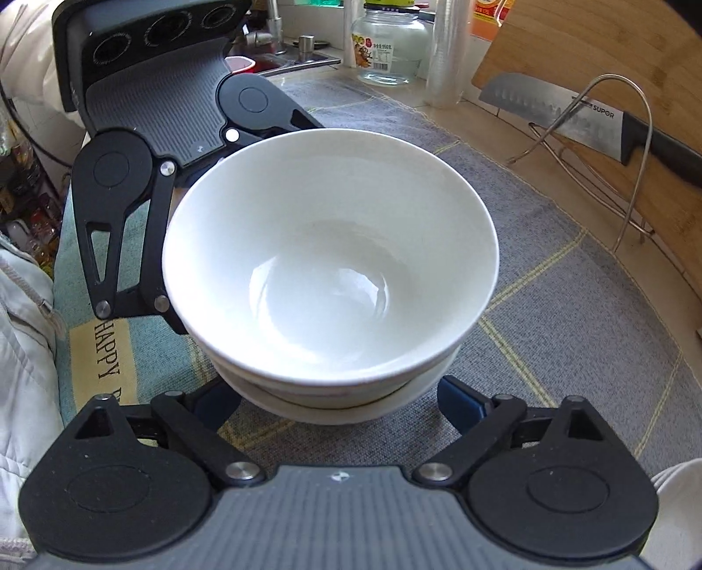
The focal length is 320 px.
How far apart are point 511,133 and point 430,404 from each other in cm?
36.2

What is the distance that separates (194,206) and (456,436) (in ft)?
0.497

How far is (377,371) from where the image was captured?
0.228ft

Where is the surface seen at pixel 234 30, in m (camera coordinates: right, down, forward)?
(-0.056, -0.144, 0.125)

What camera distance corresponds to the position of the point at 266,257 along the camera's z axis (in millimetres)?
125

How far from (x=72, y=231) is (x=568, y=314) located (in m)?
0.415

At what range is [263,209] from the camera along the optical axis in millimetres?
120

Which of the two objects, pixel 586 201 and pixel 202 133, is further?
pixel 586 201

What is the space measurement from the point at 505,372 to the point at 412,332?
0.291 ft

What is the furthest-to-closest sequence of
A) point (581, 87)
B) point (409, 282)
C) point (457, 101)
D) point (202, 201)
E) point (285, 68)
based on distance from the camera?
point (285, 68) → point (457, 101) → point (581, 87) → point (409, 282) → point (202, 201)

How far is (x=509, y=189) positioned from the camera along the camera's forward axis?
256 millimetres

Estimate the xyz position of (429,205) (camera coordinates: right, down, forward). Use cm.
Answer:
(3.4, -3.5, 11.5)

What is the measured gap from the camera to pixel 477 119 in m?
0.349

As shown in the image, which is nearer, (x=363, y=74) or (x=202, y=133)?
(x=202, y=133)

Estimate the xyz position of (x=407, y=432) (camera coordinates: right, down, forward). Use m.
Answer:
(0.033, 0.064, 0.144)

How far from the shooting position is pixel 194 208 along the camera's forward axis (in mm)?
96

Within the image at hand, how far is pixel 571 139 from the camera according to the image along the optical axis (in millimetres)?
219

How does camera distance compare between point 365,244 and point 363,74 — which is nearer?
point 365,244

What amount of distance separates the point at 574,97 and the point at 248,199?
0.300 metres

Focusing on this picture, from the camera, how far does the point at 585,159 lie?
214 mm

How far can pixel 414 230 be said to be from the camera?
0.122 metres

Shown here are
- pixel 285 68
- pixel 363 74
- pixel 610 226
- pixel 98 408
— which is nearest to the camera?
pixel 98 408

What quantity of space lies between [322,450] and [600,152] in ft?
1.034
